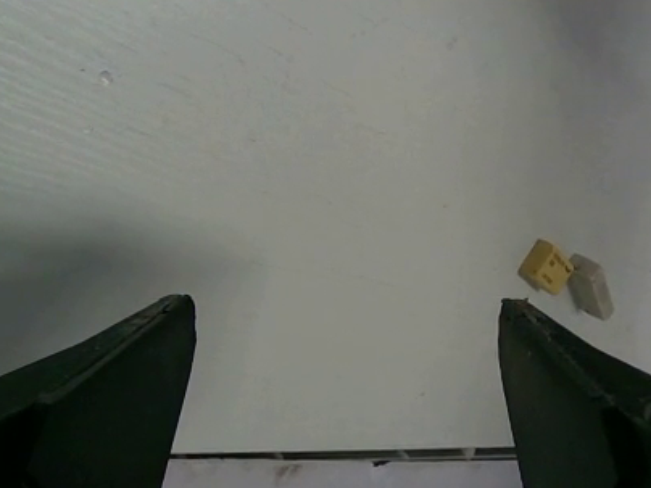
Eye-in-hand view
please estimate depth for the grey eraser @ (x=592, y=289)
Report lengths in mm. 387
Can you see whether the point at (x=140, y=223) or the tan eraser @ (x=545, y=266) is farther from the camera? tan eraser @ (x=545, y=266)
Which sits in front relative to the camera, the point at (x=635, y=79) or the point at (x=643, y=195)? point at (x=635, y=79)
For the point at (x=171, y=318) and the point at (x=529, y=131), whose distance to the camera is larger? point at (x=529, y=131)
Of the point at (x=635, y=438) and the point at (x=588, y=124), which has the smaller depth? point at (x=635, y=438)
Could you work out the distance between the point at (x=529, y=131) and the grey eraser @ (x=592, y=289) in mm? 128
